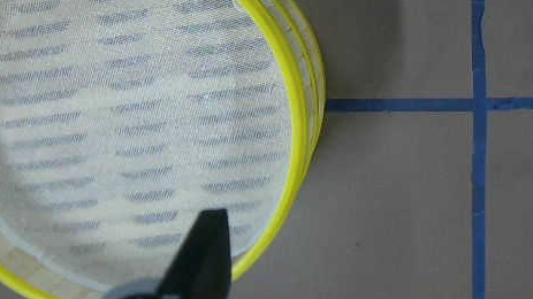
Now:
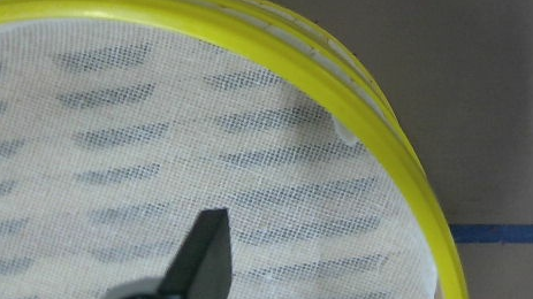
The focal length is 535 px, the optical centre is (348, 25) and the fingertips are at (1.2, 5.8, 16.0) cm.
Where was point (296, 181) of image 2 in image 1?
[220, 40]
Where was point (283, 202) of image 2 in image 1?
[213, 53]
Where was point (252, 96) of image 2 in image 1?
out of view
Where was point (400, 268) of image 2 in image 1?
[282, 91]
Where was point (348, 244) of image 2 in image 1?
[251, 77]
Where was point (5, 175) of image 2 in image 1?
[59, 41]
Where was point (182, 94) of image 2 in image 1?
out of view
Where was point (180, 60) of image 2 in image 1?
out of view
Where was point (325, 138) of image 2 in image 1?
[235, 15]
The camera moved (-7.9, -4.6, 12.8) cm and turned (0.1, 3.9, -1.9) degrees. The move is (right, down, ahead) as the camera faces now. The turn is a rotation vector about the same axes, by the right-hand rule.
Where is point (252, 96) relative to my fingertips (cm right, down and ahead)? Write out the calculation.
In image 1: out of view, so can't triangulate
Estimated depth ≈ 19.1 cm
Right of the camera = (x − centre x) × depth ÷ focal length = (252 − 348) × 19.1 ÷ 535 = -3.4 cm
Down from the camera = (y − centre y) × depth ÷ focal length = (96 − 25) × 19.1 ÷ 535 = 2.5 cm
From the fingertips = (right, down, depth) − fingertips = (-3.4, 2.5, 19.1) − (1.2, 5.8, 16.0) = (-4.6, -3.3, 3.1) cm
Would closing now pinch that exact spot? no
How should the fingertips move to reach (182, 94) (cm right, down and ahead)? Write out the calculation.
In image 1: out of view, so can't triangulate
Estimated depth ≈ 19.1 cm
Right of the camera = (x − centre x) × depth ÷ focal length = (182 − 348) × 19.1 ÷ 535 = -5.9 cm
Down from the camera = (y − centre y) × depth ÷ focal length = (94 − 25) × 19.1 ÷ 535 = 2.5 cm
From the fingertips = (right, down, depth) − fingertips = (-5.9, 2.5, 19.1) − (1.2, 5.8, 16.0) = (-7.1, -3.3, 3.1) cm
Would closing now pinch that exact spot? no
